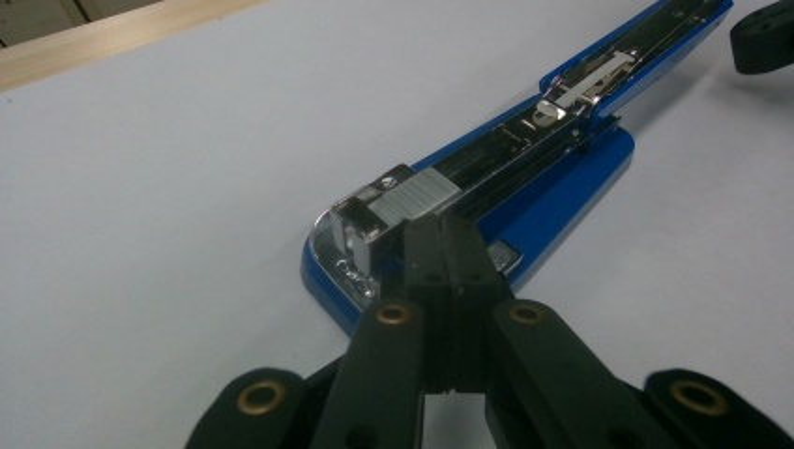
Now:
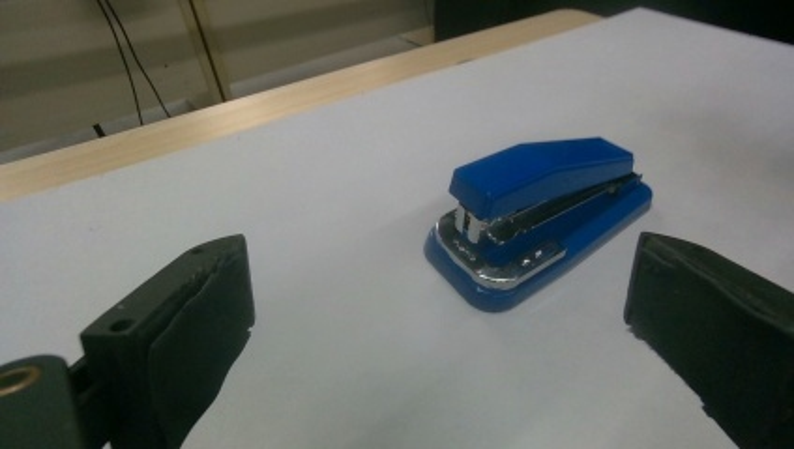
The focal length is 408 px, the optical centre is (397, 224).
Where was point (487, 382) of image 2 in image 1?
out of view
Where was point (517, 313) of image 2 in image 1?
hidden
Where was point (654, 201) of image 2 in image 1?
[635, 152]
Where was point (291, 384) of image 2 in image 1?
out of view
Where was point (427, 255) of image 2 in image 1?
[306, 284]
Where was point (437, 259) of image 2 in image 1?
[319, 291]
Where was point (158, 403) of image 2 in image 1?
on the gripper
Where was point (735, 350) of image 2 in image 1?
on the gripper
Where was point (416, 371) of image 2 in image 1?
out of view
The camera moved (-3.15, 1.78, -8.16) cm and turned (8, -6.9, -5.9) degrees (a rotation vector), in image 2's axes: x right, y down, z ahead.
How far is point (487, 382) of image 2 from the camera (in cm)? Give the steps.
Same point in image 1: out of view, so can't triangulate
Depth by eye ≈ 16.4 cm
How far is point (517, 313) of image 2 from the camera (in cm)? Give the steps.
Same point in image 1: hidden, so can't triangulate
Depth by eye ≈ 18.7 cm
